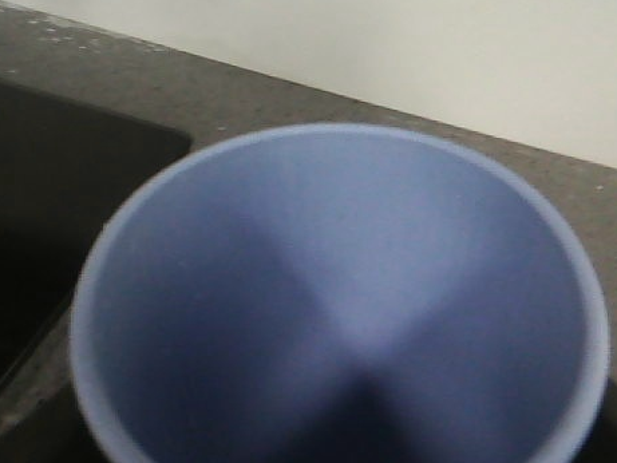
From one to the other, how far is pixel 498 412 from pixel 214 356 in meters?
0.054

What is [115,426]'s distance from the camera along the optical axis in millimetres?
81

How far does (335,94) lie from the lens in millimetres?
450

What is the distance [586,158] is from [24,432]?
1.419 feet

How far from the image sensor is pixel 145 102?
15.98 inches

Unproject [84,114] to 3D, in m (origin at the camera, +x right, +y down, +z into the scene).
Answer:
(-0.127, -0.067, 0.382)

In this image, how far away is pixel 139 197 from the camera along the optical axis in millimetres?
98

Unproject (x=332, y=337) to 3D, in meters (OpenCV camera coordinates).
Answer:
(0.005, 0.023, 0.142)

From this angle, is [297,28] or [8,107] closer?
[8,107]

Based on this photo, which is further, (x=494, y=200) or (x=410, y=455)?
(x=410, y=455)

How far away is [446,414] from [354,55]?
342 millimetres

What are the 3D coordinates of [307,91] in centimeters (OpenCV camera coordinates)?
(-0.1, -9.6, 44.5)

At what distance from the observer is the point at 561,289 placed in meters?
0.094

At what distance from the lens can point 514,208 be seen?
104mm

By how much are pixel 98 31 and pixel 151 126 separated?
126mm

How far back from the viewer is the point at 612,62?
404mm

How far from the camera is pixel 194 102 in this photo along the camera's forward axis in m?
0.414

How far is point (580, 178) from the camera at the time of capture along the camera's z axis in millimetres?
420

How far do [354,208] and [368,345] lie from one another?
0.034 m

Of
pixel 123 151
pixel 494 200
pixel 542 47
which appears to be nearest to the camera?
pixel 494 200

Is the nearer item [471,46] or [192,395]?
[192,395]

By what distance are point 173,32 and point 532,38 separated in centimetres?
24.2

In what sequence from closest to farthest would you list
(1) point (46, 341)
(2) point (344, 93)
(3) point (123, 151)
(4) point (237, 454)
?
(4) point (237, 454) → (1) point (46, 341) → (3) point (123, 151) → (2) point (344, 93)
